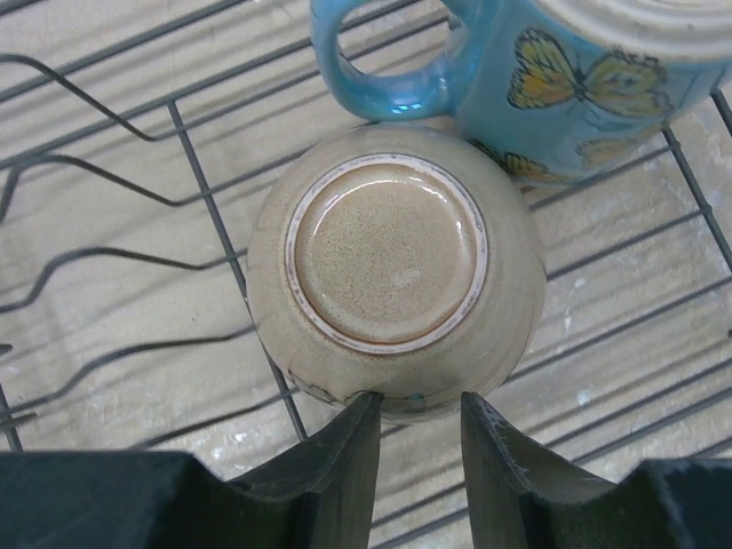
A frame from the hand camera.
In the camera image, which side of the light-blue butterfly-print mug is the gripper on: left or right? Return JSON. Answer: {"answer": "left"}
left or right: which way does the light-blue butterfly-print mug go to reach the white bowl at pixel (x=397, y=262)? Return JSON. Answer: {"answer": "left"}
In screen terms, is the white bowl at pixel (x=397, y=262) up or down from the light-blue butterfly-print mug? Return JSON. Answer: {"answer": "down"}
